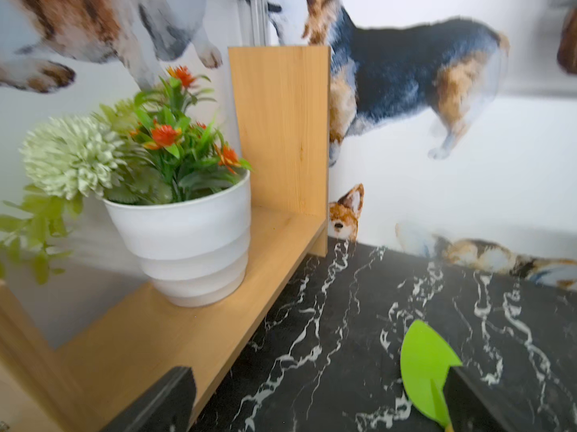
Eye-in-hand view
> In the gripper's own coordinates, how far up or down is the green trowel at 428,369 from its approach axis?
down 17.1 centimetres
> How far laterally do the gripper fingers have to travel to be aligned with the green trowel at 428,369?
right 11.6 centimetres
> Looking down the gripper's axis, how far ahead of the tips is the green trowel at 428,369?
roughly 13.3 centimetres
